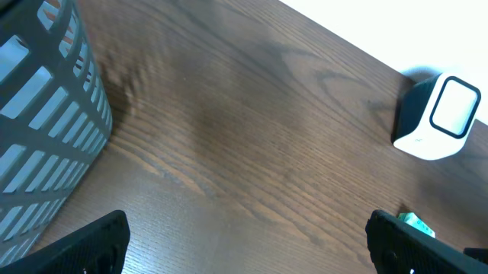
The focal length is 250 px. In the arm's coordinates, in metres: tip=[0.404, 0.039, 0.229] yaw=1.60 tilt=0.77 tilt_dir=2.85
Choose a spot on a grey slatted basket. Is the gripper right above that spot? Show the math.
Grey slatted basket: at (55, 107)
Where the gripper would land: (191, 210)
Gap right in the image ≈ -0.116 m
Gap up in the image ≈ 0.076 m
Image right, in the arm's axes = (cos(yaw), sin(yaw)) = (cos(1.60), sin(1.60)) = (-0.029, 1.000)
Image up, in the arm's axes = (-sin(yaw), cos(yaw)) = (-1.000, -0.029)
Move = gap right · image right + gap up · image up = -0.116 · (-0.029, 1.000) + 0.076 · (-1.000, -0.029) = (-0.073, -0.118) m
Target = tip + move = (0.404, 0.039) + (-0.073, -0.118) = (0.331, -0.079) m
Distance to move = √((-0.073)² + (-0.118)²) = 0.139 m
Lined up (within 0.02 m)? 0.139 ≥ 0.02, so no
